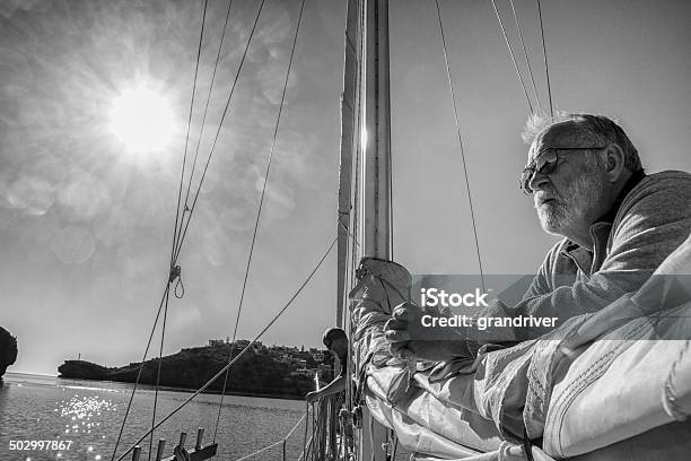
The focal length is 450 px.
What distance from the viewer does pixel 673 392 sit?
1.27ft

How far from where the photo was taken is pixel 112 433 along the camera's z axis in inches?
1698

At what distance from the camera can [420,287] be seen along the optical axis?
5.03 feet

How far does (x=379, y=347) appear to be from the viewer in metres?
1.82

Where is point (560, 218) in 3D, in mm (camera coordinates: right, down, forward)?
(563, -31, 1168)

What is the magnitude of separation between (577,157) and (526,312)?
17.7 inches

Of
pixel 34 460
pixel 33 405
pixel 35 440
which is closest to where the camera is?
pixel 34 460

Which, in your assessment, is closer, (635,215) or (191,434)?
(635,215)

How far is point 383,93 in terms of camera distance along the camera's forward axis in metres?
3.03

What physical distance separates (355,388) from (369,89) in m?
1.91

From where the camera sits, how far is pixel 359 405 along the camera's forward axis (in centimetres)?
242

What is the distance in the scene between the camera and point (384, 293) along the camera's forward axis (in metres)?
2.34

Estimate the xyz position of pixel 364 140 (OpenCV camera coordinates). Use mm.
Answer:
(123, -592, 2943)

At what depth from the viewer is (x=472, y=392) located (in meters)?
0.92

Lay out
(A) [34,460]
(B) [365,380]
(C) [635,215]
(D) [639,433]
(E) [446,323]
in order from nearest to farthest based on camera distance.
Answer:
(D) [639,433] < (C) [635,215] < (E) [446,323] < (B) [365,380] < (A) [34,460]

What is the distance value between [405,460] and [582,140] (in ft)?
4.35

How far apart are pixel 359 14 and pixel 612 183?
359cm

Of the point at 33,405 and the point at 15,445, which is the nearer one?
the point at 15,445

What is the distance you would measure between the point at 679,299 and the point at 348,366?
2.31 m

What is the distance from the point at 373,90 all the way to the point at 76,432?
50978 mm

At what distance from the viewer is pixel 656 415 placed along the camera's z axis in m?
0.41

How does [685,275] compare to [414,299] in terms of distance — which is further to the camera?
[414,299]

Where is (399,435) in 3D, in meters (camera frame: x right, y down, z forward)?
(0.17, 0.65, 1.42)
